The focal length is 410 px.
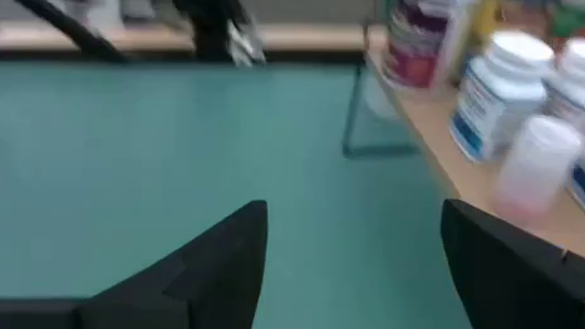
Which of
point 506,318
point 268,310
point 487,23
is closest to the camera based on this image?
point 506,318

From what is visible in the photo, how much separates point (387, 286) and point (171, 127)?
319mm

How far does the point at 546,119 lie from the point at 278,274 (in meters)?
0.253

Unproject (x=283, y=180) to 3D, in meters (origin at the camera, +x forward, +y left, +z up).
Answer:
(0.461, 0.010, -0.017)

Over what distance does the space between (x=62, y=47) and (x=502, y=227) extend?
0.678 meters

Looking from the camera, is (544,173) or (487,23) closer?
(544,173)

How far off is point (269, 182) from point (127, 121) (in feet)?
0.668

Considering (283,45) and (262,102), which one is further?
(283,45)

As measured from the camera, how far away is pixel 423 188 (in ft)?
1.524

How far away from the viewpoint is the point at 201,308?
2.49 inches

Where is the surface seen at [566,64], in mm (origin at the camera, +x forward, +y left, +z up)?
(249, -179, 65)

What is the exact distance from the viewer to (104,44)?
23.57 inches

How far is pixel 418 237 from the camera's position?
413 millimetres

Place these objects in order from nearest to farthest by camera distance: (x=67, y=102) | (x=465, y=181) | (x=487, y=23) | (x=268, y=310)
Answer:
(x=465, y=181) < (x=487, y=23) < (x=268, y=310) < (x=67, y=102)

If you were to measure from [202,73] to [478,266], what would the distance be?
57.3 centimetres

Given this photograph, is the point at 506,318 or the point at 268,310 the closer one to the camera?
the point at 506,318

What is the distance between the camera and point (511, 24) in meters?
0.303

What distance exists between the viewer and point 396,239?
1.345 feet

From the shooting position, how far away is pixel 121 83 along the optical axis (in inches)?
22.65

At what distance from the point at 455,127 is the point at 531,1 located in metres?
0.113

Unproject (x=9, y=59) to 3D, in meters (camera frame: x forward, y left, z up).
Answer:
(0.595, 0.407, 0.152)

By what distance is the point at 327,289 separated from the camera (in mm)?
365

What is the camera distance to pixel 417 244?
1.337ft
